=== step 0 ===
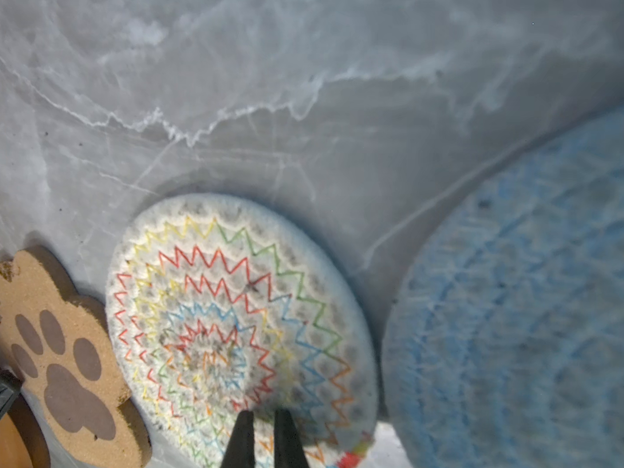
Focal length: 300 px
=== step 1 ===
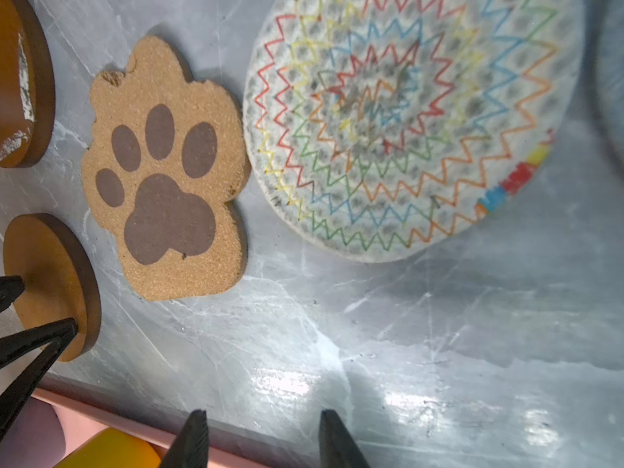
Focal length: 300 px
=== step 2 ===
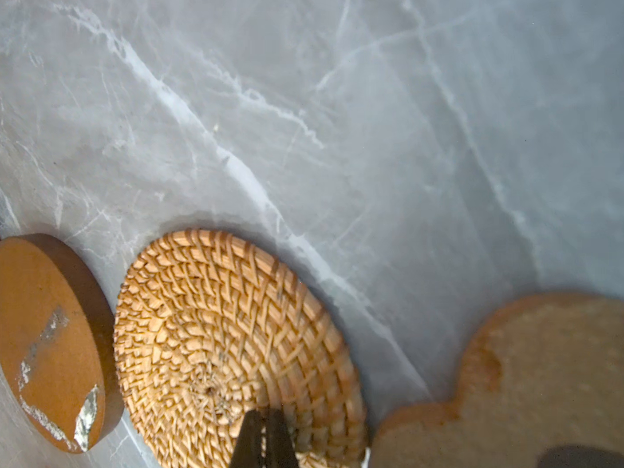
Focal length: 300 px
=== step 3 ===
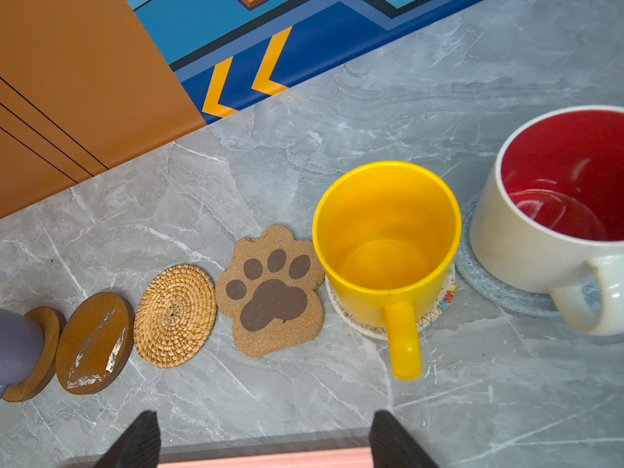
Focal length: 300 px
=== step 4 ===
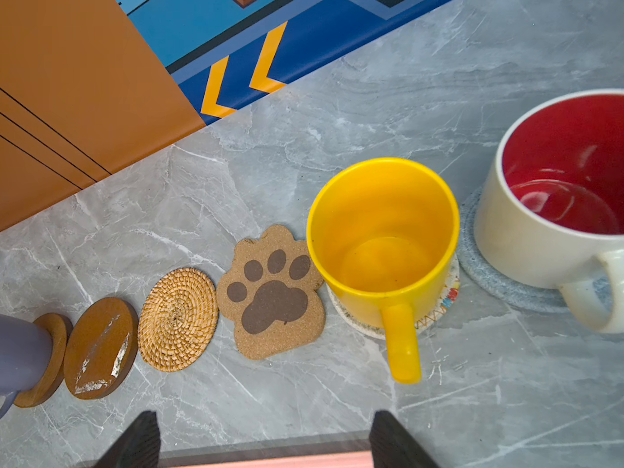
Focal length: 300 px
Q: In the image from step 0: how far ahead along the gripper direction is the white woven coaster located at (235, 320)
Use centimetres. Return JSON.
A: {"result_cm": 1.0}
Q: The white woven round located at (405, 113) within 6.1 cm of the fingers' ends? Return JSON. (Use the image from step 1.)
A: {"result": false}
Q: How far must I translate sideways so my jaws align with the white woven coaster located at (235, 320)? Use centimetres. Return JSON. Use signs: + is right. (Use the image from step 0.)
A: {"right_cm": -0.9}
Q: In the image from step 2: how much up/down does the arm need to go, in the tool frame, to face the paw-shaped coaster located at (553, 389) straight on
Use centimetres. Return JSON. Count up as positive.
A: {"up_cm": 3.8}
